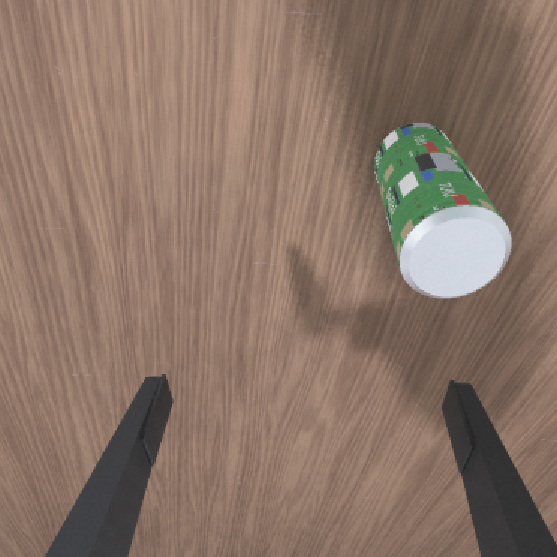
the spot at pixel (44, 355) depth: 18.3 inches
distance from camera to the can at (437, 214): 8.1 inches
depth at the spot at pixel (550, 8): 10.7 inches
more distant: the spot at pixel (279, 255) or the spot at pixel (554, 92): The spot at pixel (279, 255)
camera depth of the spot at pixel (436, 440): 20.0 inches
